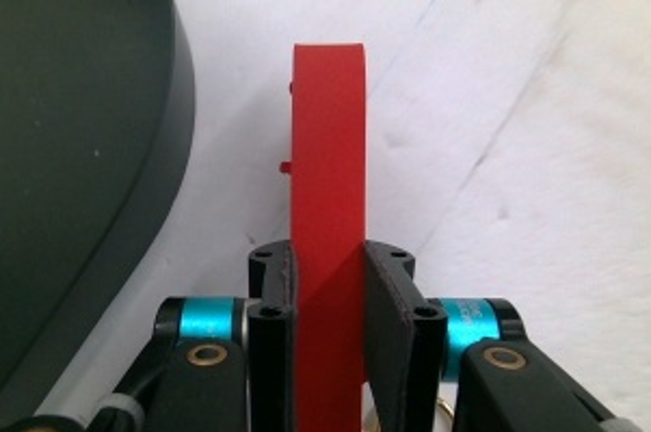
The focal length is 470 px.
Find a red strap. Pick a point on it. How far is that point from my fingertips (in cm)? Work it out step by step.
Where the fingertips would meet: pixel (321, 290), depth ≈ 11.4 cm
Red strap: pixel (327, 160), depth ≈ 8.5 cm
Forward = object depth - fingertip depth = 8.5 - 11.4 = -2.9 cm
Right of the fingertips ≈ -0.1 cm
Down from the fingertips ≈ -2.5 cm
Straight-line distance = sqrt(forward^2 + right^2 + down^2) = sqrt((-2.9)^2 + (-0.1)^2 + (-2.5)^2) = 3.8 cm
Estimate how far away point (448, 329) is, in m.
0.08
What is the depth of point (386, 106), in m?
0.14
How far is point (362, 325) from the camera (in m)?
0.09
